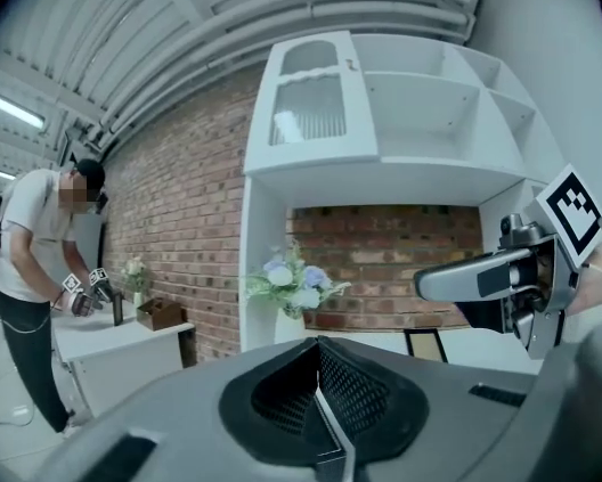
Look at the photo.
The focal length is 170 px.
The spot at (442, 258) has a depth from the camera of 49.4 centimetres.
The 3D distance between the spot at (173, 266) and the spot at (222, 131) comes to 80.0 centimetres.
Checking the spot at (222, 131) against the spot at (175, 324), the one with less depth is the spot at (175, 324).
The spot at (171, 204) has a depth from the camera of 89.9 centimetres.
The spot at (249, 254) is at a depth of 37.2 centimetres.
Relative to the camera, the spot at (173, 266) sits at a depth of 82.3 centimetres.
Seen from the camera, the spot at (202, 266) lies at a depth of 76.1 centimetres.
